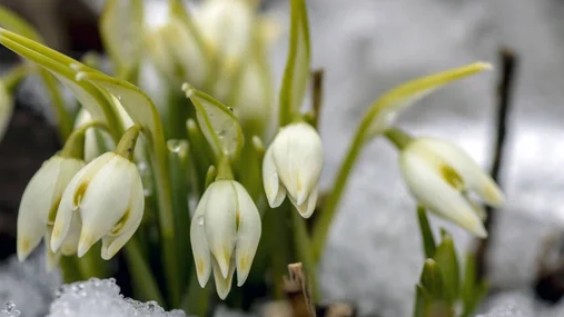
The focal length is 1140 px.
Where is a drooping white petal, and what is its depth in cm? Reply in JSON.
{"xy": [246, 233], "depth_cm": 22.9}
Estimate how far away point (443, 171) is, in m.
0.247
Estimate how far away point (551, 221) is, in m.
0.342
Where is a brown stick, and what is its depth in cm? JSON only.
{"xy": [498, 146], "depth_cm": 29.1}
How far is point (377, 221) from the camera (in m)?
0.325
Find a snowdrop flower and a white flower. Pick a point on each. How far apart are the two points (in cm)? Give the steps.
Snowdrop flower: at (102, 201), depth ≈ 22.2 cm
White flower: at (225, 235), depth ≈ 22.7 cm
Offset across the image ≈ 2.5 cm
Depth offset = 22.7 - 22.2 = 0.5 cm
Straight-line distance = √(offset across the image² + depth offset²) = √(2.5² + 0.5²) = 2.5 cm
